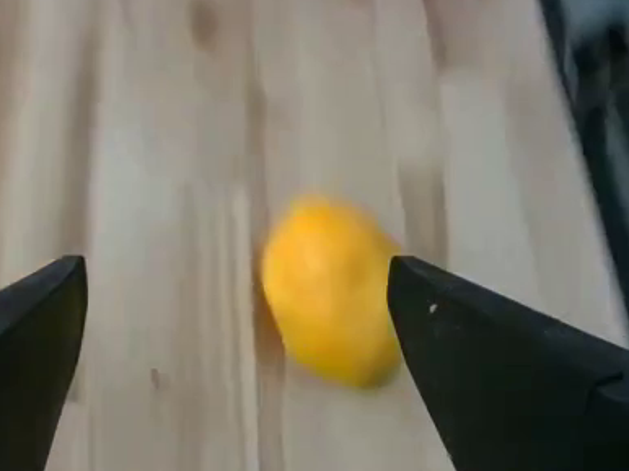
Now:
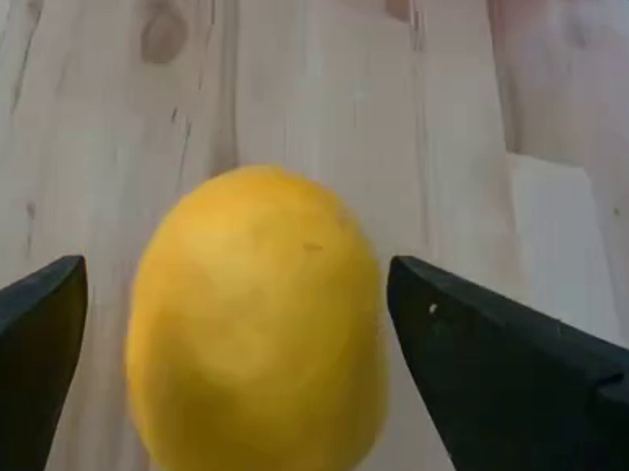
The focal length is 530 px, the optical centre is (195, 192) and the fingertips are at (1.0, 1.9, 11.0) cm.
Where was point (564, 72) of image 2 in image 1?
[476, 18]
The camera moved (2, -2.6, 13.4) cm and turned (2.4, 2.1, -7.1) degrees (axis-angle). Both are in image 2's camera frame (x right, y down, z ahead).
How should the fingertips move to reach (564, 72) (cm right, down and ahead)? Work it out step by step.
In image 1: (476, 18)
Lens distortion: small
With the camera's turn undone = (476, 18) rotated by (-2.4, -2.1, 7.1) degrees = (466, 79)
Disparity in x = 466 - 564 = -98 px
Pixels from centre = 466 - 195 = 271 px
Depth = (focal length * move right - pixels from centre * move ahead) / disparity = (530 * 2 - 271 * 13.4) / (-98) = (1060 - 3631.4) / (-98) = -2571.4 / (-98) = 26.2 cm
Right of the camera: about 18.5 cm
Down from the camera: about -6.0 cm
Offset = (right, down, depth) - fingertips = (18.5, -6.0, 26.2) - (1.0, 1.9, 11.0) = (17.5, -7.9, 15.2) cm
Between the fingers? no
